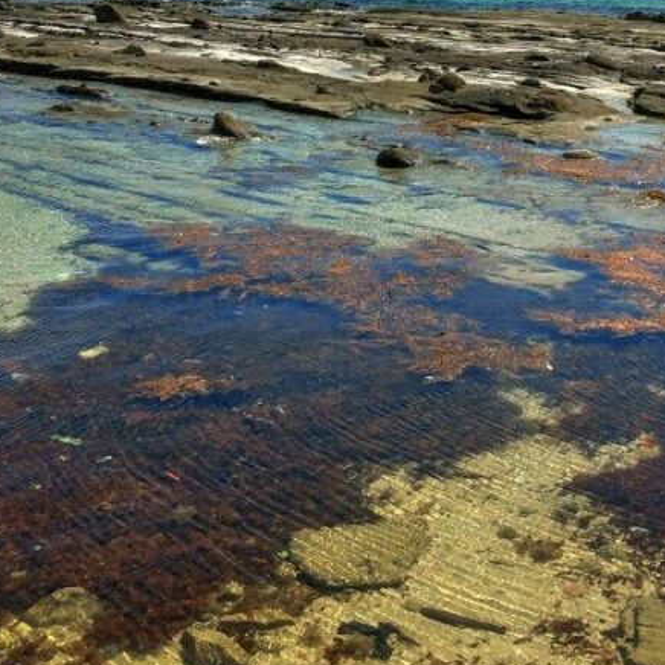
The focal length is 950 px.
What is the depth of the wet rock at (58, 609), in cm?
389.1
